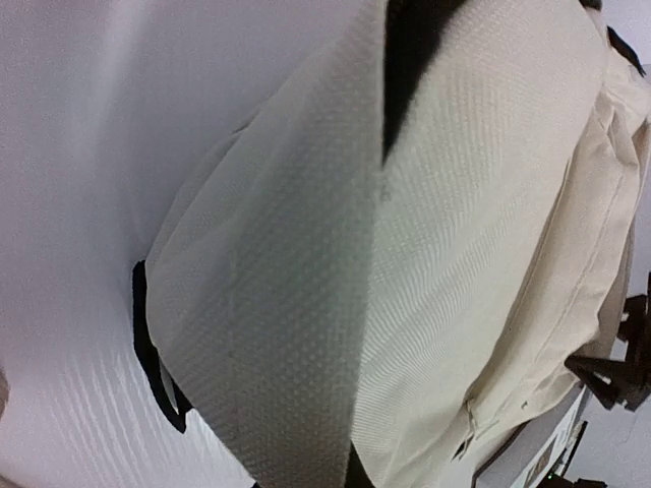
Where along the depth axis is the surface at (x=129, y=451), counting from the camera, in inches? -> 4.6 in
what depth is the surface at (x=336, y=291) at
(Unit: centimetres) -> 5.3 cm
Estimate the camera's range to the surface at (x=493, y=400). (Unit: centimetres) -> 24.0 cm
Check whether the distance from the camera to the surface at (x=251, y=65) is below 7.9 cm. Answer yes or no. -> no
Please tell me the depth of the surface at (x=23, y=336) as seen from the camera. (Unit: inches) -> 3.7 in
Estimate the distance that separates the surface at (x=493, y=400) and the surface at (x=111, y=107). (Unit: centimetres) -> 31.6 cm
